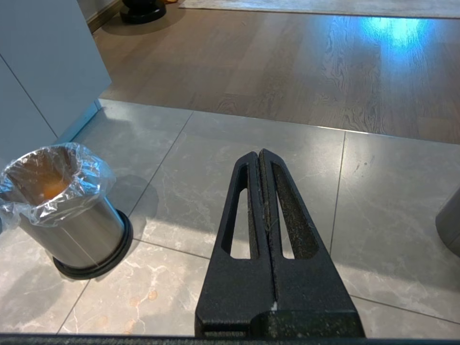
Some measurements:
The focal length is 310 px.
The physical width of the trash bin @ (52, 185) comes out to 230 millimeters.
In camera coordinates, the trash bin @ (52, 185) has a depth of 769 millimeters.
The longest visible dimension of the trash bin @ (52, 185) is 351 millimeters.
